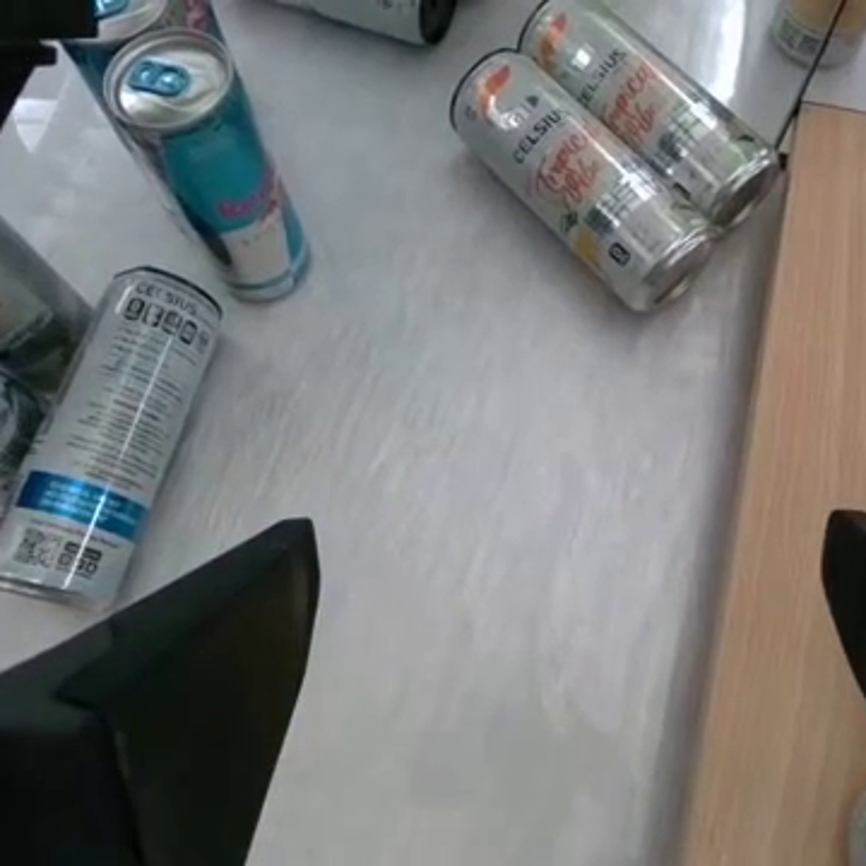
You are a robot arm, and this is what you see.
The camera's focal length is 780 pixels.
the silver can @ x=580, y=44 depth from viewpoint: 41.8 centimeters
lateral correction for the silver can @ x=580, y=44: right
